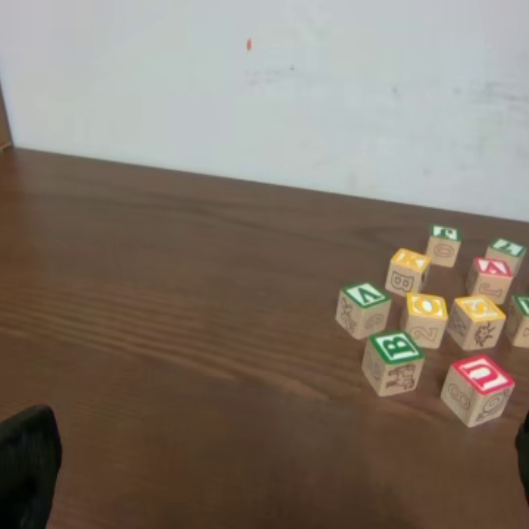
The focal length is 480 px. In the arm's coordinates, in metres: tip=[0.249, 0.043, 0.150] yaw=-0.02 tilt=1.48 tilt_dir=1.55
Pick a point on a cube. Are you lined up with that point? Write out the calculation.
Cube: at (479, 382)
Going straight down, the gripper lands: below the picture
Error right in the picture ≈ 0.133 m
Error up in the picture ≈ 0.155 m
Picture right, in the arm's axes = (cos(yaw), sin(yaw)) = (cos(-0.02), sin(-0.02)) = (1.000, -0.020)
Picture up, in the arm's axes = (-sin(yaw), cos(yaw)) = (0.020, 1.000)
Move = error right * picture right + error up * picture up = 0.133 * (1.000, -0.020) + 0.155 * (0.020, 1.000) = (0.136, 0.152) m
New position = tip + move = (0.249, 0.043) + (0.136, 0.152) = (0.385, 0.195) m
Length of the move = sqrt(0.136^2 + 0.152^2) = 0.204 m
Lined up (within 0.02 m)? 0.204 >= 0.02, so no
